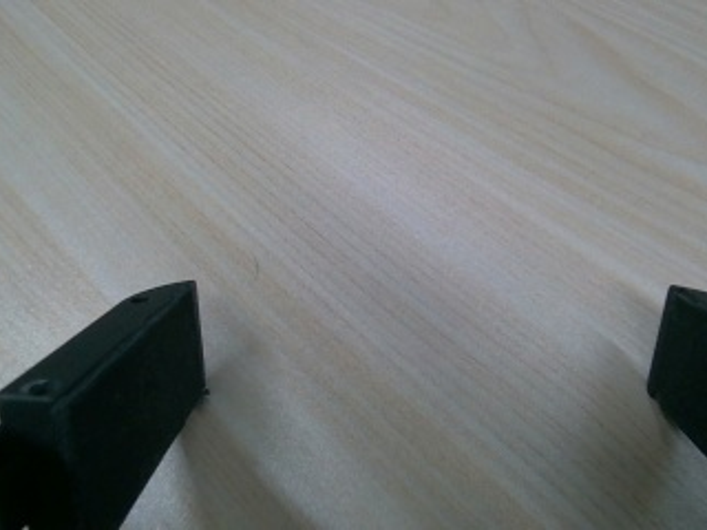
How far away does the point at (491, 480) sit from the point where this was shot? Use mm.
85 mm
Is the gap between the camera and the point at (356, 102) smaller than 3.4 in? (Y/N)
N
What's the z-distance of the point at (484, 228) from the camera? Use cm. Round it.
11 cm
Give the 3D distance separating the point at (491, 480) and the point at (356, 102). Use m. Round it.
0.10 m
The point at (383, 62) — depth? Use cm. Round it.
14 cm
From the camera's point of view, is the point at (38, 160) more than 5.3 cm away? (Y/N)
Y
